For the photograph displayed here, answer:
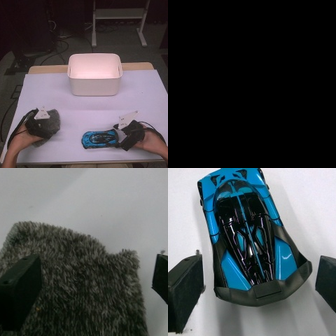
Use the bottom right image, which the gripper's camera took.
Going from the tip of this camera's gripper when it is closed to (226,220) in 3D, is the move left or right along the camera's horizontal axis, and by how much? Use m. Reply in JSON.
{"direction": "left", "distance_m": 0.024}

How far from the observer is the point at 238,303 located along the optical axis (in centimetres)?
9.6

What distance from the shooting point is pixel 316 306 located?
127 mm

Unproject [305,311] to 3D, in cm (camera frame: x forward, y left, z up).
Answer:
(12.5, -4.3, -4.9)

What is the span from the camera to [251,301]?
0.096 m

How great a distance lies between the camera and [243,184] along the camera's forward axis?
136 mm

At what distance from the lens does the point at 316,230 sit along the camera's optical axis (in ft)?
0.505

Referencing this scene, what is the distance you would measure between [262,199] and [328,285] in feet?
0.279

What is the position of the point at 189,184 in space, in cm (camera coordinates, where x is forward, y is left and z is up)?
(17.9, 7.6, 8.1)

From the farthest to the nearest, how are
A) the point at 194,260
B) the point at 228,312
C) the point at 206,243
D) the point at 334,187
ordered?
1. the point at 334,187
2. the point at 206,243
3. the point at 228,312
4. the point at 194,260

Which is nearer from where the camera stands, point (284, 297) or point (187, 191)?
point (284, 297)

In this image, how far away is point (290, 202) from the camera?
0.167 metres

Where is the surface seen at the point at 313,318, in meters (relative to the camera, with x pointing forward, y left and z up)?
(0.123, -0.049, -0.053)

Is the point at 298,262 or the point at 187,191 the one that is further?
the point at 187,191

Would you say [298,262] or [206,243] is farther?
[206,243]

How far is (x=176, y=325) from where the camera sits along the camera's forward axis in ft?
0.202

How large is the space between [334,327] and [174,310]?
11.8 cm

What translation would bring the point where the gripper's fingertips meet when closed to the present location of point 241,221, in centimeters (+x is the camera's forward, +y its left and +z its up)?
(0.7, 1.2, 3.1)

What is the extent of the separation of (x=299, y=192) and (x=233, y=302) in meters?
0.141

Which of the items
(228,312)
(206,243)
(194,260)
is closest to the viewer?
(194,260)

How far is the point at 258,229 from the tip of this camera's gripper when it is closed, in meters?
0.025

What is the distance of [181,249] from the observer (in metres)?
0.147

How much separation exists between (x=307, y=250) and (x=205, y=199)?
106mm

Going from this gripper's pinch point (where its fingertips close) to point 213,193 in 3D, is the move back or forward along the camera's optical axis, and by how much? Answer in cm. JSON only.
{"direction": "forward", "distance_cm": 2.3}

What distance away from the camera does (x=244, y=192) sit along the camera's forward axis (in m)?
0.130

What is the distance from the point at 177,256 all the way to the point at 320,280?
0.410 ft
